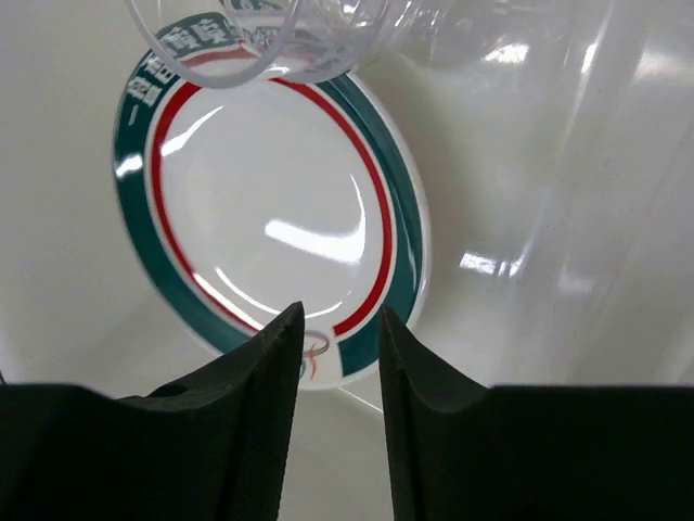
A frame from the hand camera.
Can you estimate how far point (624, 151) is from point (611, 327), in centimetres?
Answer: I get 7.7 cm.
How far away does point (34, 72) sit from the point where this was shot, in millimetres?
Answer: That's 229 mm.
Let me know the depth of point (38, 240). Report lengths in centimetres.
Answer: 25.3 cm or so.
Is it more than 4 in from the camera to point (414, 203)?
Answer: Yes.
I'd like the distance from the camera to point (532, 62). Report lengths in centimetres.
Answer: The depth is 16.0 cm.
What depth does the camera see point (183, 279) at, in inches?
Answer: The camera is 10.6 in from point (183, 279).
